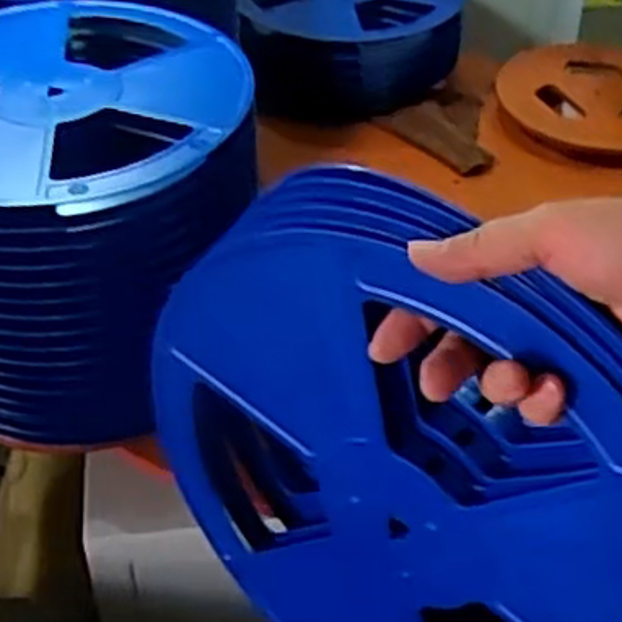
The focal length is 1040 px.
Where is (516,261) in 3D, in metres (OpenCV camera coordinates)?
(0.078, -0.019, 0.388)

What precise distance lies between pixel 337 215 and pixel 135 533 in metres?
0.653

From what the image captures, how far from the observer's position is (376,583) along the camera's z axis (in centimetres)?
54.6

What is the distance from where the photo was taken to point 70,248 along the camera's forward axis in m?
0.792

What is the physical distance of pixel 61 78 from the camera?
90.1 cm

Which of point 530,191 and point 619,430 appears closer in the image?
point 619,430

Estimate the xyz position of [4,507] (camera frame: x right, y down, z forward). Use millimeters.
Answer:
(-418, 268, 1447)

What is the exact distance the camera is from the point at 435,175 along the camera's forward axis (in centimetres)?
129.5

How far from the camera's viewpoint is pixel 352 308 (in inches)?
17.94

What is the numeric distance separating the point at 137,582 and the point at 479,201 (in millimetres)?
608

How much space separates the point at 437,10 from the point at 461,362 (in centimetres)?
103.4

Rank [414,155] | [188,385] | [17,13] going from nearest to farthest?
[188,385]
[17,13]
[414,155]

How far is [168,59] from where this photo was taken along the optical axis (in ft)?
3.065

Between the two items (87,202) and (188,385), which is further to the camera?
(87,202)

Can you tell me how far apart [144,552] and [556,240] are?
74.8cm

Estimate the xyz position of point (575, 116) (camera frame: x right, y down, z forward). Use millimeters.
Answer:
(351, -258, 1361)

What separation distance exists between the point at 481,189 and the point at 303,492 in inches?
29.64

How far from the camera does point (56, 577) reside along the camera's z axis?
1365 mm

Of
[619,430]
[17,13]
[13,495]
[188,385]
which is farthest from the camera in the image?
[13,495]

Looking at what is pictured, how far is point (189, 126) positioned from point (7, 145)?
140 mm

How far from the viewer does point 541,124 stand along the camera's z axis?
1345mm

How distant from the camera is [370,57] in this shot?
1.360m

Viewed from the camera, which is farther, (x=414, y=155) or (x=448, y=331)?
(x=414, y=155)
